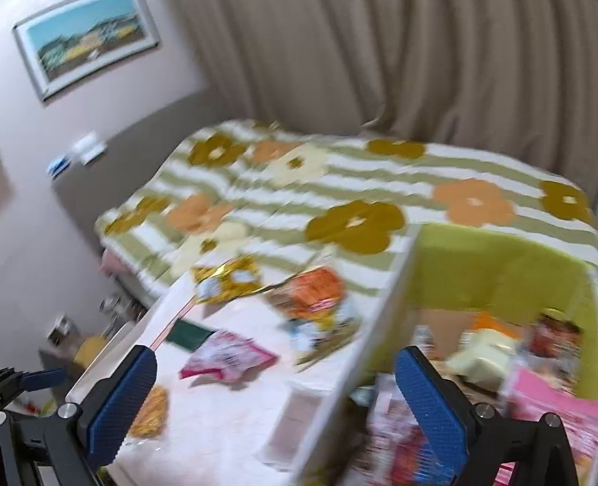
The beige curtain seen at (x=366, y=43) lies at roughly 94.9 centimeters from the camera.
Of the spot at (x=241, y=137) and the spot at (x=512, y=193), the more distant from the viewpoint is the spot at (x=241, y=137).
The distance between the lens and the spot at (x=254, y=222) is 95.8 centimeters.
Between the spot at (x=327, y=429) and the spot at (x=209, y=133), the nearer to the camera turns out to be the spot at (x=327, y=429).
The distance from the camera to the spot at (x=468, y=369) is 24.9 centimeters.
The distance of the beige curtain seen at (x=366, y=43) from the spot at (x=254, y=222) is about 87.6 centimeters.
